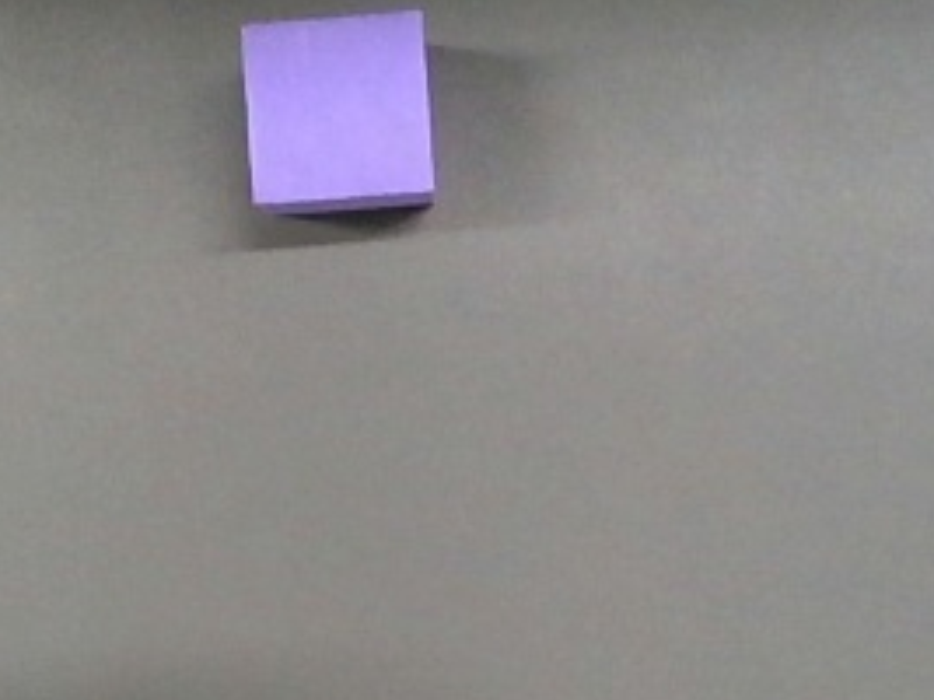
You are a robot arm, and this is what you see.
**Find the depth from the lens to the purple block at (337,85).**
Approximately 0.448 meters

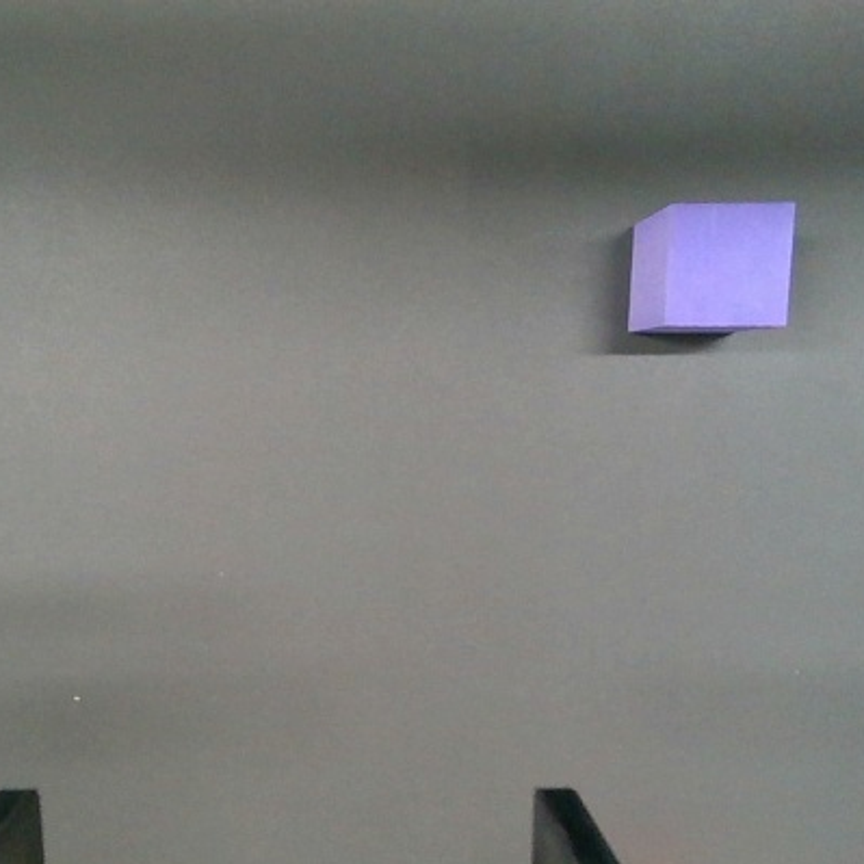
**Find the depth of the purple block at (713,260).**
Approximately 0.414 meters

